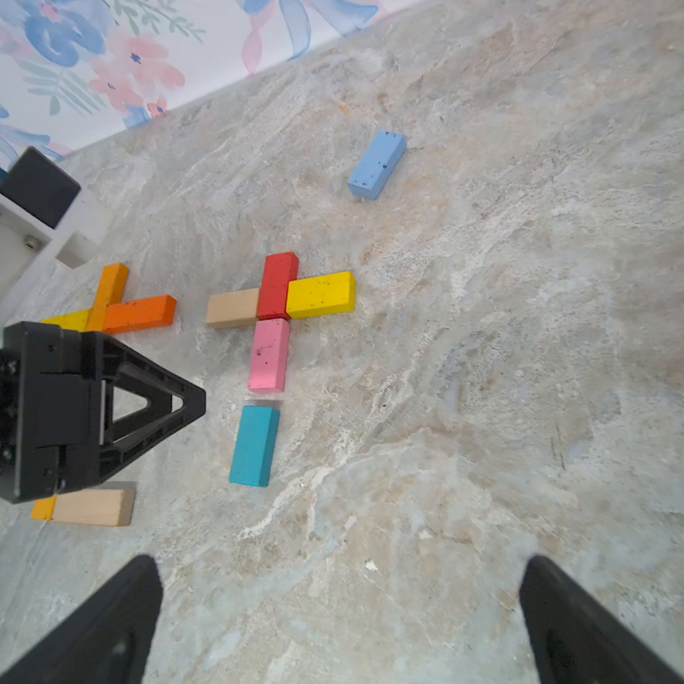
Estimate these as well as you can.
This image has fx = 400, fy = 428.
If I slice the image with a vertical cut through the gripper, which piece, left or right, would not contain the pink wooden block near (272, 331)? right
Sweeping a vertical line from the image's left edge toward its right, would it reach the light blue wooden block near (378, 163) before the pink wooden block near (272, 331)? no
